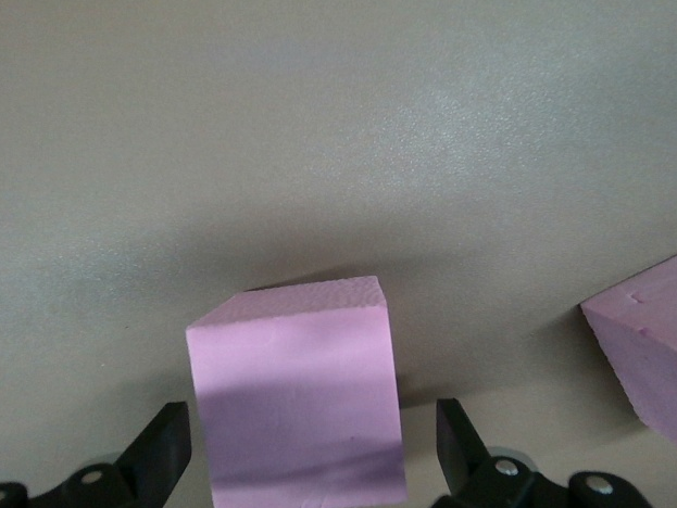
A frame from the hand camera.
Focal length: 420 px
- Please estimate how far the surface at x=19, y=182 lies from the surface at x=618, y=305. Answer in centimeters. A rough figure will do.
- 25 cm
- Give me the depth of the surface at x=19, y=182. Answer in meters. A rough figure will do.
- 0.18 m
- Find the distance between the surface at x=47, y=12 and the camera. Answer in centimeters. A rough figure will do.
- 17 cm
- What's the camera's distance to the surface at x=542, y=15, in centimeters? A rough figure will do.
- 16 cm
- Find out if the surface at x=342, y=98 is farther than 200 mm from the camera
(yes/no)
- no
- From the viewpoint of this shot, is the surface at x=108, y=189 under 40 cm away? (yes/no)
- yes
